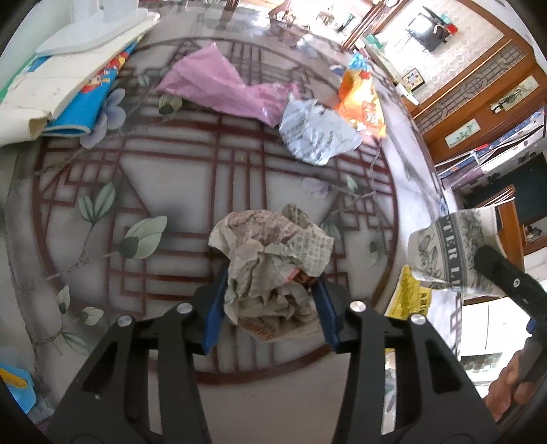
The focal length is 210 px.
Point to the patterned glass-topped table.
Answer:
(191, 178)

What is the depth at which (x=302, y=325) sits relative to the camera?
0.103m

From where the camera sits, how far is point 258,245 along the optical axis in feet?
0.321

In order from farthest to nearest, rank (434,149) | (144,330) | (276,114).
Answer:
(434,149)
(276,114)
(144,330)

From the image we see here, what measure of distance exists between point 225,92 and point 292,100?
0.063 m

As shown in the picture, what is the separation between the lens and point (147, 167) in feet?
0.474

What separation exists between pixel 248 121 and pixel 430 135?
2608 mm

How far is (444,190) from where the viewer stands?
2.131 meters

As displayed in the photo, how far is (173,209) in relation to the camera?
0.472ft

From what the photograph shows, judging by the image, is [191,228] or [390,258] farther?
[390,258]

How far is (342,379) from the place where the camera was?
0.145 metres

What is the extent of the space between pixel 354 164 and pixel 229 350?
23.7cm

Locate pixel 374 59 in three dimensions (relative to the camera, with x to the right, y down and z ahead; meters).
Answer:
(1.478, -2.244, 2.149)

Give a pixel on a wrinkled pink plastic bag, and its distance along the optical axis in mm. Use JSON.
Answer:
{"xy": [222, 85], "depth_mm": 158}

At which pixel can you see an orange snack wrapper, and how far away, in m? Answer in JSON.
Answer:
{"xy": [362, 102], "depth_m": 0.243}

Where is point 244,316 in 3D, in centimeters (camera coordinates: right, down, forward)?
(-1.5, 5.4, 10.1)

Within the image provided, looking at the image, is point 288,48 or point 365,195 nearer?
point 365,195

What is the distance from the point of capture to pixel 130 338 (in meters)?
0.052

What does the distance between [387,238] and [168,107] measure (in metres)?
0.280

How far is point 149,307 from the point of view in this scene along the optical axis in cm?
11.5
